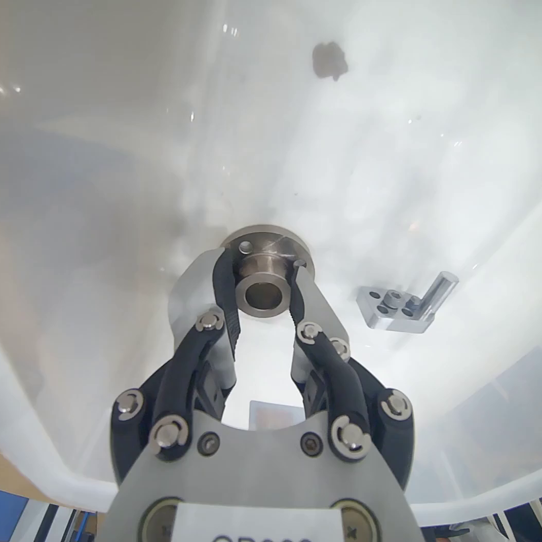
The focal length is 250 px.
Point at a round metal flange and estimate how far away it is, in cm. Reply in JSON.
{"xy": [265, 253], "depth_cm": 13.2}
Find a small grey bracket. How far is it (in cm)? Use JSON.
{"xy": [386, 309], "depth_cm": 14.2}
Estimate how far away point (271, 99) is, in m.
0.10
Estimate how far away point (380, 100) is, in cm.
9.3
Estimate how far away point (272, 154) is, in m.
0.11
